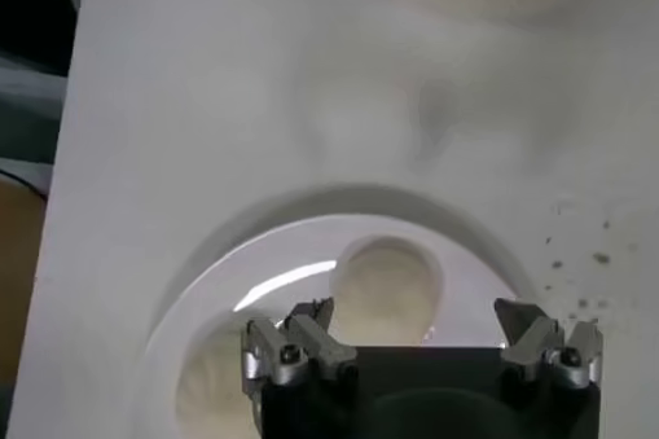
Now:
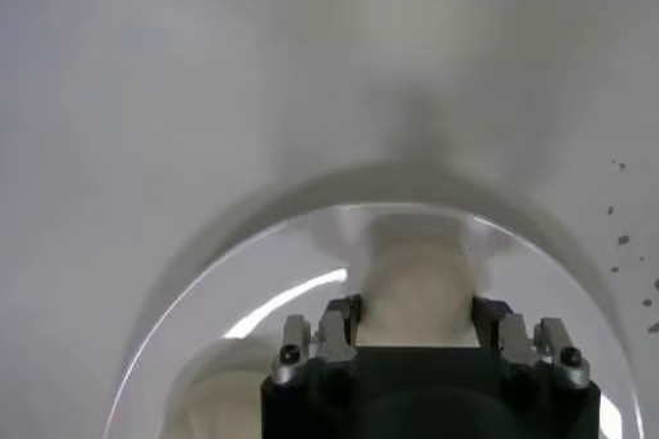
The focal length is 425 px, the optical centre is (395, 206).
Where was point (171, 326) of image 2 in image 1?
[196, 294]
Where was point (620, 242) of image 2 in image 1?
[554, 266]
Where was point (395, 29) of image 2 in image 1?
[391, 83]
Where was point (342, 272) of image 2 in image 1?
[332, 263]
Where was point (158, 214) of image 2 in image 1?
[193, 207]
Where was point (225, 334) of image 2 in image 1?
[235, 305]
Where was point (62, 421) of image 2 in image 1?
[100, 361]
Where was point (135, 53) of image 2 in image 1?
[190, 83]
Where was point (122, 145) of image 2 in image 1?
[172, 152]
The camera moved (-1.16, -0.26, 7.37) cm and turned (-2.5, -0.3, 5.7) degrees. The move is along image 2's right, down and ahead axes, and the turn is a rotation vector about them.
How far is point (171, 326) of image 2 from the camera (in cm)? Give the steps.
Match in image 1: (196, 294)
Lens distortion: small
With the camera's turn undone = (196, 294) rotated by (2.5, 0.3, -5.7) degrees = (209, 294)
Shift in x = 209 - 171 = 38 px
Pixels from centre = 209 - 395 = -186 px
Depth = (focal length * move right - pixels from centre * move ahead) / shift = (425 * (-1.16) - (-186) * 7.37) / 38 = (-493 - (-1370.82)) / 38 = 877.82 / 38 = 23.1 cm
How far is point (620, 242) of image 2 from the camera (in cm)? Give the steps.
Match in image 1: (554, 266)
Lens distortion: small
With the camera's turn undone = (554, 266) rotated by (2.5, 0.3, -5.7) degrees = (560, 231)
Shift in x = 560 - 620 = -60 px
Pixels from centre = 560 - 395 = 165 px
Depth = (focal length * move right - pixels from centre * move ahead) / shift = (425 * (-1.16) - 165 * 7.37) / (-60) = (-493 - 1216.05) / (-60) = -1709.05 / (-60) = 28.5 cm
